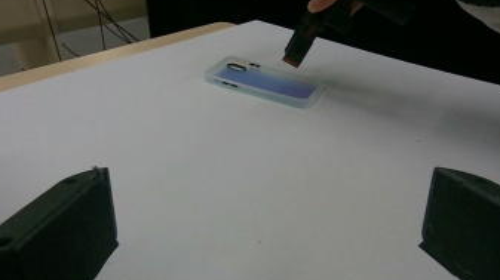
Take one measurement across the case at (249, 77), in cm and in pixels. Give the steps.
Actual size ≈ 15.9 cm
Edges: (211, 67), (316, 96)
Size in pixels = √((316 - 211)² + (96 - 67)²) = 109 px
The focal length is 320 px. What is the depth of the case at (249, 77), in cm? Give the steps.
Distance = focal length · actual size / size in pixels = 320 · 15.9 / 109 = 46.7 cm
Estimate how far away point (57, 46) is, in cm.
162.5
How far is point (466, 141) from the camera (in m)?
0.36
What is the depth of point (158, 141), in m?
0.32
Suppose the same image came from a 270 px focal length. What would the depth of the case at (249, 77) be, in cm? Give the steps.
Distance = focal length · actual size / size in pixels = 270 · 15.9 / 109 = 39.4 cm
